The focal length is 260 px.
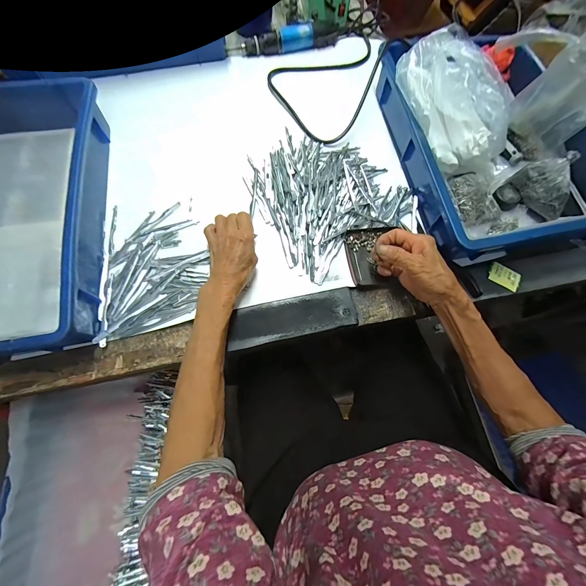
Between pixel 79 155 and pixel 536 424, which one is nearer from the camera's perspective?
pixel 536 424

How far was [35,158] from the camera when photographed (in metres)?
0.451

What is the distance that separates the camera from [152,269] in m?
0.379

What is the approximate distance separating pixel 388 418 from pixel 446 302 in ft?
1.044

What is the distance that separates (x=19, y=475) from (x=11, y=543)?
8.4 centimetres

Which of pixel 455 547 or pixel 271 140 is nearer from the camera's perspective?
pixel 455 547

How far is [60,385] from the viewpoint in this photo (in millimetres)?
324

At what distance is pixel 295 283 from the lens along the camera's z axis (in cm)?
38.8

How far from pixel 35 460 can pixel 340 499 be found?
0.464 metres

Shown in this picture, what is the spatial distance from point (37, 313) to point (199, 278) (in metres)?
0.214

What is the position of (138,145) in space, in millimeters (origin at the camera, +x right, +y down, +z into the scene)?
(-293, -281, 494)

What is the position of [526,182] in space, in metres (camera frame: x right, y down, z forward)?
(0.377, -0.179, 0.420)

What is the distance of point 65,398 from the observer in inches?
17.57

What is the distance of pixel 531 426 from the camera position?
0.298 m

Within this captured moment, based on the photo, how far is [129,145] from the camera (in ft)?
1.592

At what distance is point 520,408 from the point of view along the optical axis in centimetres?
30.4

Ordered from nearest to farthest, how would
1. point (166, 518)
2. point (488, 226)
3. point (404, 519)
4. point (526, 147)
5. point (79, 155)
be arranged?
point (166, 518), point (404, 519), point (79, 155), point (488, 226), point (526, 147)

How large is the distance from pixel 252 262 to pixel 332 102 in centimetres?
38.7

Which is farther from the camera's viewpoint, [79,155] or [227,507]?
[79,155]

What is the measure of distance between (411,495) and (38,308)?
49.9 cm

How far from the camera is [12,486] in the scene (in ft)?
1.195

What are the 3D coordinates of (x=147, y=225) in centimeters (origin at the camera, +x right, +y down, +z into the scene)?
(-22.9, -10.7, 40.9)

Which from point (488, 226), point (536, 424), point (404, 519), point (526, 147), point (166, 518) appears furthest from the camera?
point (526, 147)
